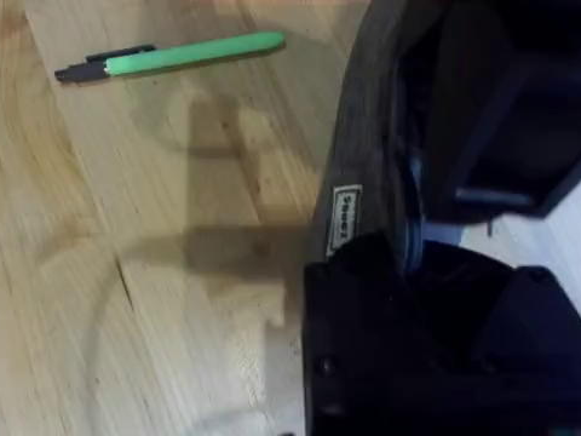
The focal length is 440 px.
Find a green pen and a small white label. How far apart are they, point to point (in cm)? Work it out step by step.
Green pen: at (136, 59), depth ~ 27.9 cm
Small white label: at (343, 225), depth ~ 20.1 cm
Offset in the image plane ~ 16.1 cm
Depth offset = 27.9 - 20.1 = 7.8 cm
Distance = sqrt(offset in the image plane**2 + depth offset**2) = sqrt(16.1**2 + 7.8**2) = 17.9 cm
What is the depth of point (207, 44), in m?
0.280
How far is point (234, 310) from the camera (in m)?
0.266
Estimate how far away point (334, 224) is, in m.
0.204
